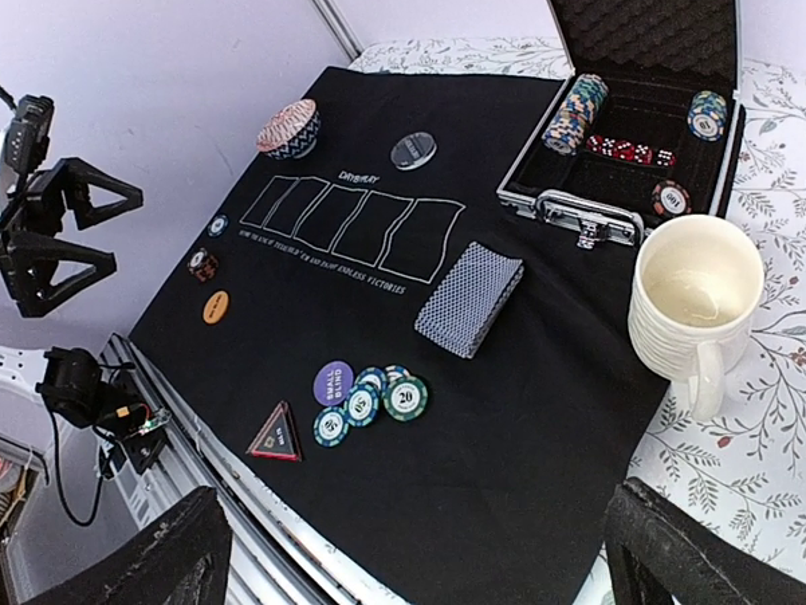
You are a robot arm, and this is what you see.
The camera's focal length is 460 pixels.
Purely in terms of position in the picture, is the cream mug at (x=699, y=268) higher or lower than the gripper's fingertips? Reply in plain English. The cream mug at (x=699, y=268) is higher in the picture.
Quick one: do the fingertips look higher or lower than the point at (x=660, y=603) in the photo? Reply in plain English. The fingertips are higher in the photo.
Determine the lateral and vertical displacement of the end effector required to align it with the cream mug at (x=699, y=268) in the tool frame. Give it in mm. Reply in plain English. It's 218 mm right and 32 mm down in the gripper's frame.
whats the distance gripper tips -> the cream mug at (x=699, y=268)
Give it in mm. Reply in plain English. Approximately 306 mm.
